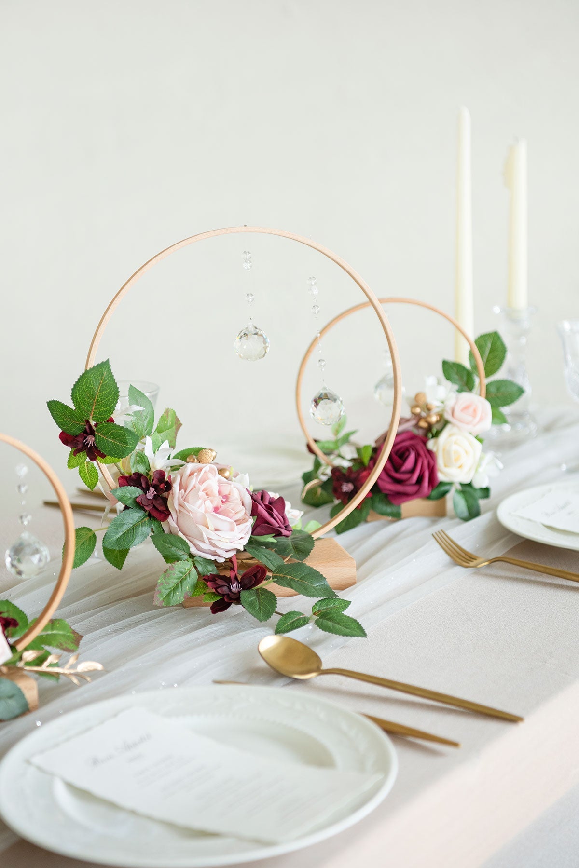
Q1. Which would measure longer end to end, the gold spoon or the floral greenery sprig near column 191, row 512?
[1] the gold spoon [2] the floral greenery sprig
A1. [2]

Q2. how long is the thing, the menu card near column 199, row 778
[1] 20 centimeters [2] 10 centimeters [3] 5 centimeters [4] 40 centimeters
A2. [1]

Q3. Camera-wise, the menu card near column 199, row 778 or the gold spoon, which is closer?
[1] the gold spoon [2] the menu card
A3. [2]

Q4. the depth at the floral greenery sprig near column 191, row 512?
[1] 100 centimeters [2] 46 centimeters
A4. [1]

